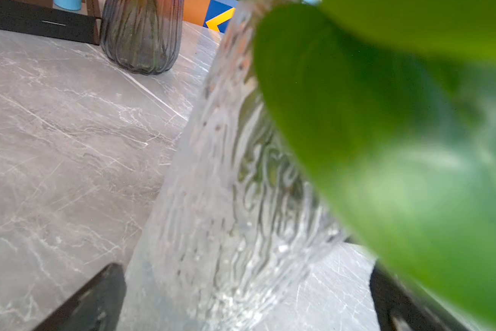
Query: Work out how far the gripper fingertips are from the dark ribbed vase. Measure in cm.
Result: The dark ribbed vase is 31.2 centimeters away.
